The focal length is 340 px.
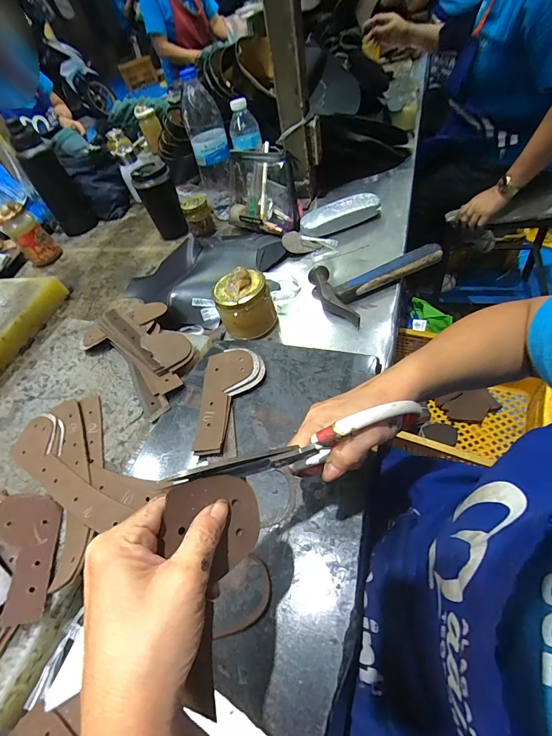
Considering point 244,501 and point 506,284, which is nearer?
point 244,501

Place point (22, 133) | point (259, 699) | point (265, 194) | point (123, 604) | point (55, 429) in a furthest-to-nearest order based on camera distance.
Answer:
1. point (22, 133)
2. point (265, 194)
3. point (55, 429)
4. point (259, 699)
5. point (123, 604)

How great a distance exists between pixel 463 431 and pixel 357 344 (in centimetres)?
69.2

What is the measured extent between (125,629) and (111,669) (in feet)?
0.045

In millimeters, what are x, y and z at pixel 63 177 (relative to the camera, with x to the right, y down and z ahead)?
(-551, -493, 889)

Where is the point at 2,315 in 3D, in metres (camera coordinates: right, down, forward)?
(-0.542, -0.103, 0.678)

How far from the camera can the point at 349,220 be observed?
670 millimetres

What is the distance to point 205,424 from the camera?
1.328ft

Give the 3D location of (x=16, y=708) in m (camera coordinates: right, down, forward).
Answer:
(-0.231, 0.304, 0.306)

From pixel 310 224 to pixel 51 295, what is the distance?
22.06 inches

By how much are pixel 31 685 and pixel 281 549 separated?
262mm

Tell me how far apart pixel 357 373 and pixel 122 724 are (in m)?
0.359

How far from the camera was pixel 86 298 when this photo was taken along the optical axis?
0.743 metres

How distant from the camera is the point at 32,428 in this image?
46.1 centimetres

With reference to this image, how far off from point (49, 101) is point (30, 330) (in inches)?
45.73

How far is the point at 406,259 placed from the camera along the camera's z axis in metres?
0.543

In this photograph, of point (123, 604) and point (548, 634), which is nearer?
point (123, 604)

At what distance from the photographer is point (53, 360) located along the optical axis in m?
0.559

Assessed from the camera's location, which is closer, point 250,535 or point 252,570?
point 250,535

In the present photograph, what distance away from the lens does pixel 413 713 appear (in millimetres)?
305

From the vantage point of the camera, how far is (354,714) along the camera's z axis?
1.107 ft

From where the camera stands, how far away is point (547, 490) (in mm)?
203

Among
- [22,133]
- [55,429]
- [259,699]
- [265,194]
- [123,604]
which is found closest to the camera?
[123,604]
